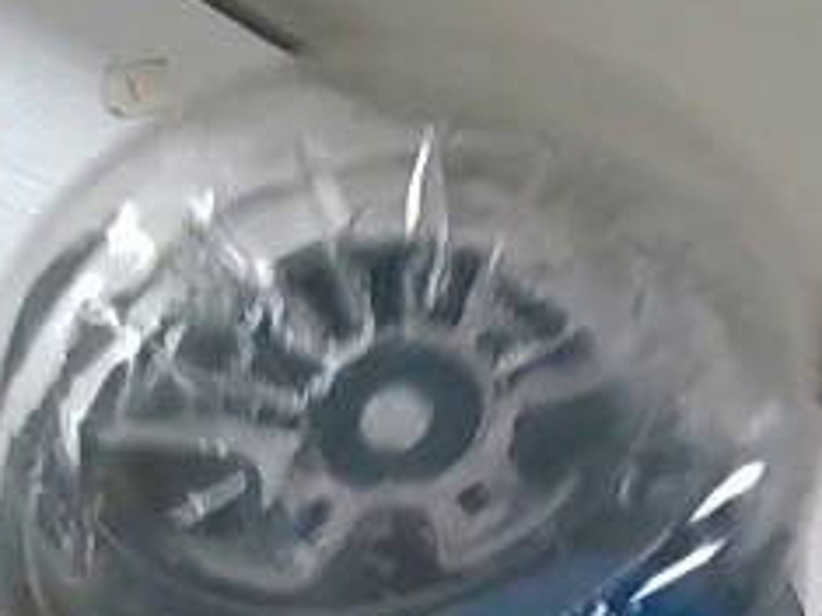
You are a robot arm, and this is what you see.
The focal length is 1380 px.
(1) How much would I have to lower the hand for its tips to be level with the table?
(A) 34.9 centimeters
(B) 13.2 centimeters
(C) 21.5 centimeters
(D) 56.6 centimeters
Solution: (A) 34.9 centimeters
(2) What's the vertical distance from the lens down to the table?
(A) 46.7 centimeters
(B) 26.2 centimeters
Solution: (A) 46.7 centimeters
